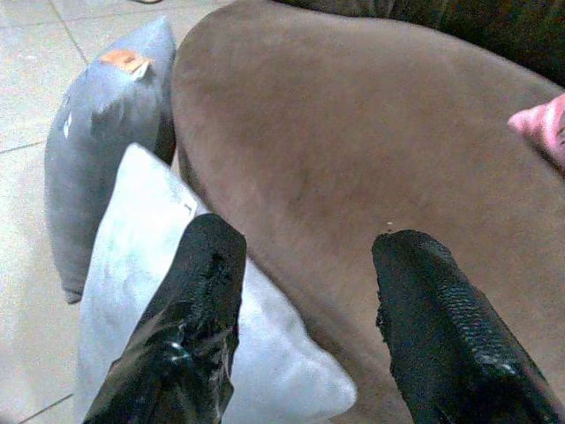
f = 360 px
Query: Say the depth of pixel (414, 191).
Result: About 30.8 cm.
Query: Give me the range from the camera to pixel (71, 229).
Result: It's 51.8 cm away.
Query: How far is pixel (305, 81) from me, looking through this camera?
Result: It's about 38.4 cm away.
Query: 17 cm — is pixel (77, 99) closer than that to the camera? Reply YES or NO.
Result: NO
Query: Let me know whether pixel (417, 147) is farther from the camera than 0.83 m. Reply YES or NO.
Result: NO
